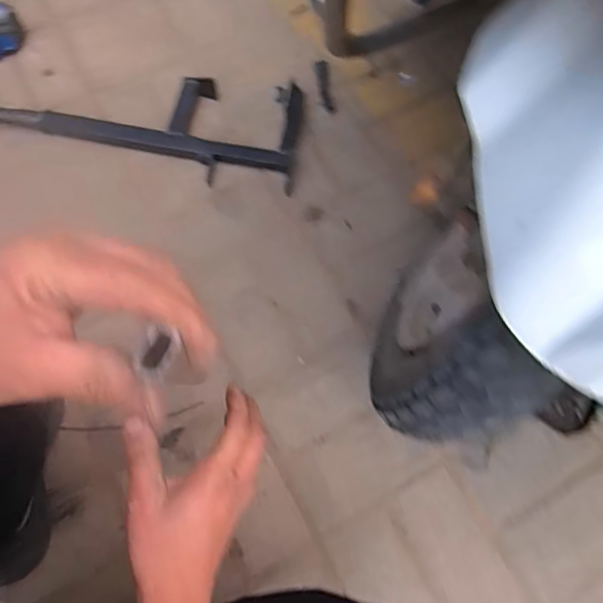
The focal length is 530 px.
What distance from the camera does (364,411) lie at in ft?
2.545

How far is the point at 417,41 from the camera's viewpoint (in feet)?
3.068

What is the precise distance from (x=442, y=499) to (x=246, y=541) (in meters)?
0.254

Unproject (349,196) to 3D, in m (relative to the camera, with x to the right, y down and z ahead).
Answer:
(0.079, -0.179, 0.879)

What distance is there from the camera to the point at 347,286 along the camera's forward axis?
82.0 cm

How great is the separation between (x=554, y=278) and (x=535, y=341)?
42 mm

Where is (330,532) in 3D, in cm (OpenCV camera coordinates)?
(3.5, 28.0, 71.4)

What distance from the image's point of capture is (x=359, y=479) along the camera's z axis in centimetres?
74.4

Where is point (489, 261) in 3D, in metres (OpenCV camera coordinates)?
(0.123, -0.028, 0.353)

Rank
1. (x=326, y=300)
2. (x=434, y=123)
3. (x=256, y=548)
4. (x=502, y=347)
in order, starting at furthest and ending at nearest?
(x=434, y=123), (x=326, y=300), (x=256, y=548), (x=502, y=347)

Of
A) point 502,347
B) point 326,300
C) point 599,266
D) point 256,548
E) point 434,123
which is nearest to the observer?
point 599,266

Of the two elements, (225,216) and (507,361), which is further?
(225,216)

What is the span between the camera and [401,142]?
894mm

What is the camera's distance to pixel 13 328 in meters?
0.204

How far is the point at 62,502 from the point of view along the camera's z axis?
712 millimetres

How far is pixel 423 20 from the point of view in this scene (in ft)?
2.254

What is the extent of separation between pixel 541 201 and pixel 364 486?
1.680 feet

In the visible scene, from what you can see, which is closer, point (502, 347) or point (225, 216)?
point (502, 347)

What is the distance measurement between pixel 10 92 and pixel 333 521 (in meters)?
0.865

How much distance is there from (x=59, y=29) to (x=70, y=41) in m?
0.038

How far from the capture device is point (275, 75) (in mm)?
913

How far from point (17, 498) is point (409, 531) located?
460mm

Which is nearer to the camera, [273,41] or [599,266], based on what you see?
[599,266]
